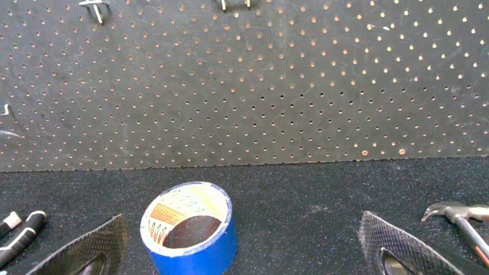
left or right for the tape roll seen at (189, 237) left
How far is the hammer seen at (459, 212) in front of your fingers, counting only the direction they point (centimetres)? 12 cm
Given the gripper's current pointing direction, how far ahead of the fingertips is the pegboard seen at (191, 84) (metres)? 0.25 m
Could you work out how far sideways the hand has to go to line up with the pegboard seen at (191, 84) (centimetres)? left by 7 cm
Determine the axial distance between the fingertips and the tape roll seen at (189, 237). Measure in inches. 5 in
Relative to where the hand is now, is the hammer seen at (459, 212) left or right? right
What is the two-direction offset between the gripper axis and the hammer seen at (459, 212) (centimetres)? right by 22 cm; down by 12 cm
